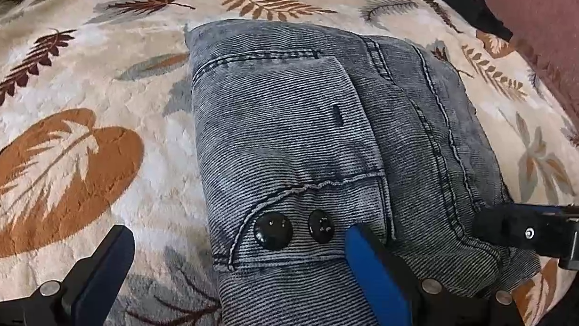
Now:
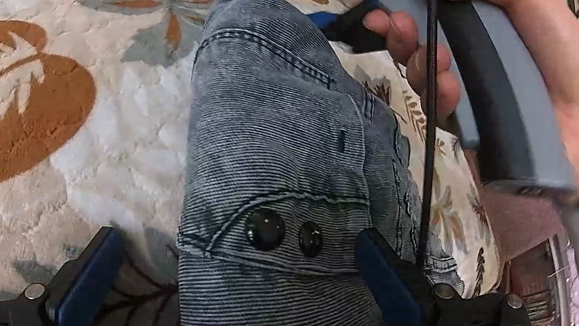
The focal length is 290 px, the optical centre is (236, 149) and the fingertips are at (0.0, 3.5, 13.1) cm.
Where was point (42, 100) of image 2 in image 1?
[99, 165]
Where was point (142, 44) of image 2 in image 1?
[178, 95]
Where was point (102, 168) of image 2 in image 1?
[156, 206]
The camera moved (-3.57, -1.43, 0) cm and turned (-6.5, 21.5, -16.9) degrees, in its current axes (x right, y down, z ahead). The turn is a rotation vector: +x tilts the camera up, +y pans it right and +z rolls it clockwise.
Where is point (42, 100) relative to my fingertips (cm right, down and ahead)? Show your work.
In image 1: (99, 165)
Lens distortion: too large to triangulate
Estimated depth ≈ 11.6 cm
Right of the camera ≈ -9.4 cm
Down from the camera ≈ -2.4 cm
From the fingertips = (right, down, depth) − fingertips = (-9.4, -2.4, 11.6) − (0.0, 3.5, 13.1) = (-9.4, -5.9, -1.5) cm
Would the fingertips close on that exact spot? no
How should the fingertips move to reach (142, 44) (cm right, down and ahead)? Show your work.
In image 1: (178, 95)
Lens distortion: too large to triangulate
Estimated depth ≈ 17.6 cm
Right of the camera ≈ -6.3 cm
Down from the camera ≈ -7.0 cm
From the fingertips = (right, down, depth) − fingertips = (-6.3, -7.0, 17.6) − (0.0, 3.5, 13.1) = (-6.3, -10.5, 4.5) cm
Would the fingertips close on that exact spot? no
